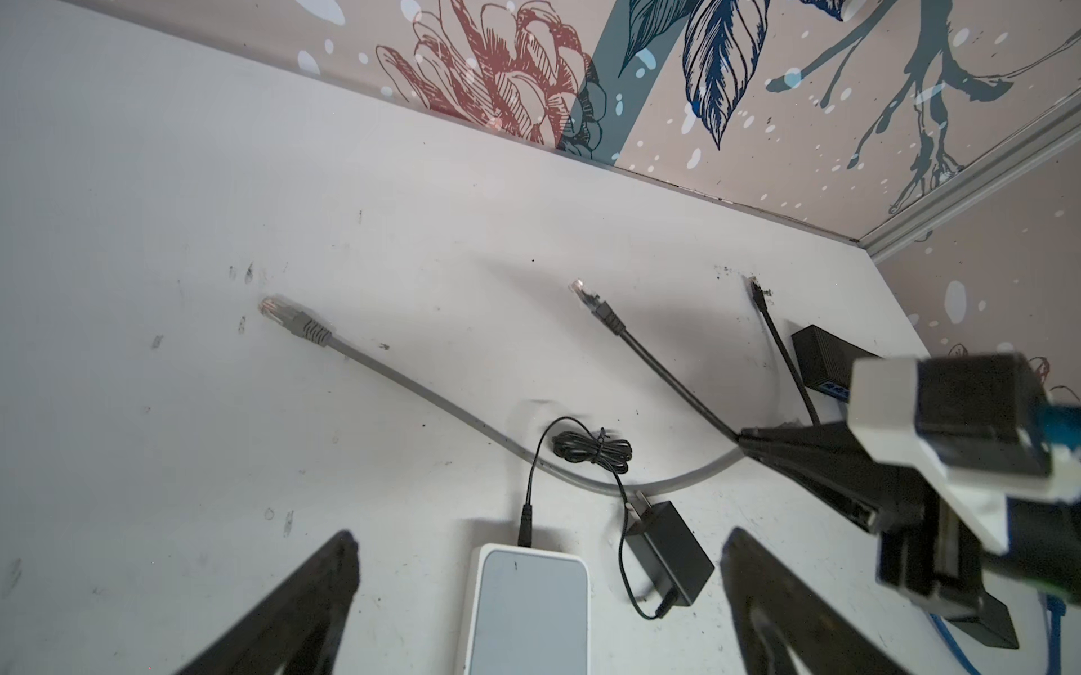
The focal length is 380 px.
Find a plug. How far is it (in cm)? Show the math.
Pixel: (666, 547)
Edge pixels: (642, 566), (699, 543)
Size in pixels = √((699 − 642)² + (566 − 543)²) = 61 px
True size ≈ 4.1 cm
Distance from the camera = focal length × true size / size in pixels = 380 × 4.1 / 61 = 25.5 cm
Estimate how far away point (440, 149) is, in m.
0.382
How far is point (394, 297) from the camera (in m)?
0.288
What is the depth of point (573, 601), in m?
0.220
